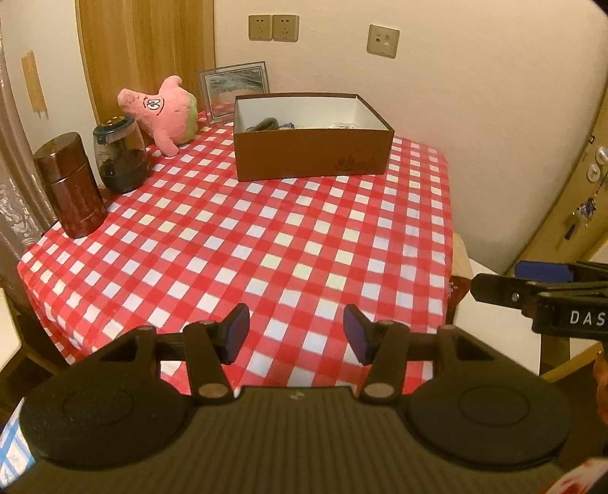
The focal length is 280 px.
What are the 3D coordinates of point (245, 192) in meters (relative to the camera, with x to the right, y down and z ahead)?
(-0.105, -0.100, 0.572)

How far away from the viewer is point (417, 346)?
0.285 ft

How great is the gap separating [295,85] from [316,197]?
1.582 feet

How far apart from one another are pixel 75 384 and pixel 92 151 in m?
0.703

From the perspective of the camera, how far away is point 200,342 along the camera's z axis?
0.276ft

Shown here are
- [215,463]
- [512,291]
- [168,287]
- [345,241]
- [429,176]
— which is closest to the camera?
[215,463]

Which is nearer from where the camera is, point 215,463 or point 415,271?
point 215,463

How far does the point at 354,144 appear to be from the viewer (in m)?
0.567

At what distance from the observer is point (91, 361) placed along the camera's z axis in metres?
0.061

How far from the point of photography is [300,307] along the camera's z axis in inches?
15.49

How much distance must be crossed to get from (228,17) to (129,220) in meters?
0.733

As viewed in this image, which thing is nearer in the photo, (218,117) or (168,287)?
(168,287)

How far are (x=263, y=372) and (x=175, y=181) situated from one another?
1.537 ft

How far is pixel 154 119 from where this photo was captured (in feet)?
1.959

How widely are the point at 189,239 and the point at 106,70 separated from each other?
477mm

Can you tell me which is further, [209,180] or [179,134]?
[179,134]

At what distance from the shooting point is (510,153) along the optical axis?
65.9cm

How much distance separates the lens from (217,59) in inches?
32.65

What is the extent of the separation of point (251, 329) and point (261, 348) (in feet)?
0.101

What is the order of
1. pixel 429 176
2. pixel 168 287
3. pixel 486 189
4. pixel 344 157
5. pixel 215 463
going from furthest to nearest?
pixel 486 189 → pixel 429 176 → pixel 344 157 → pixel 168 287 → pixel 215 463

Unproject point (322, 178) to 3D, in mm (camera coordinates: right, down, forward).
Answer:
(56, -138, 614)

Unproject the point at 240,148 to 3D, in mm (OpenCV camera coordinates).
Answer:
(-111, -183, 534)

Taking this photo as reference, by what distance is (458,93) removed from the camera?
0.628 m
